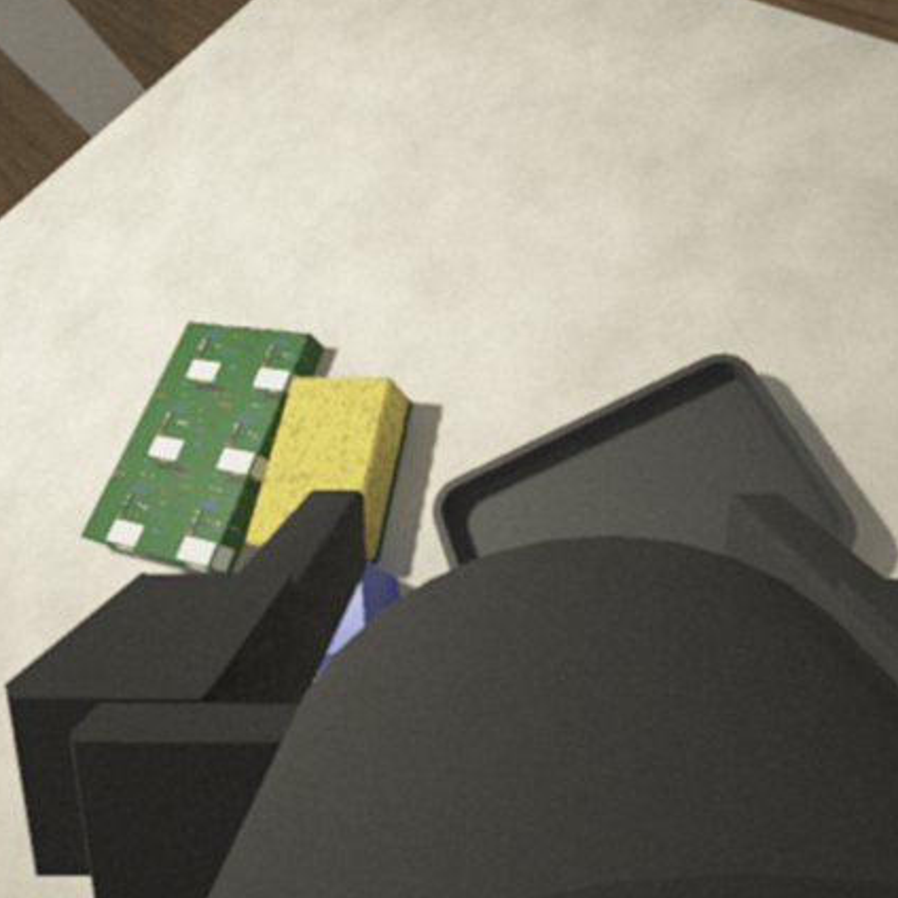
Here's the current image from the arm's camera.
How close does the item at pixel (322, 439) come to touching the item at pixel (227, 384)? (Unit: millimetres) 13
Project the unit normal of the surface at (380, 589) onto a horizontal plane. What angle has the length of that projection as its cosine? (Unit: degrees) 0
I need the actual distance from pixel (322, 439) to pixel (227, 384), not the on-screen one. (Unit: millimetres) 99
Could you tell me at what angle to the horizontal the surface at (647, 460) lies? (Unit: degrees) 0
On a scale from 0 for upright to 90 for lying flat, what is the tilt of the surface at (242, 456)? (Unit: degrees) 89
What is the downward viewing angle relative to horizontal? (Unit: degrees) 58
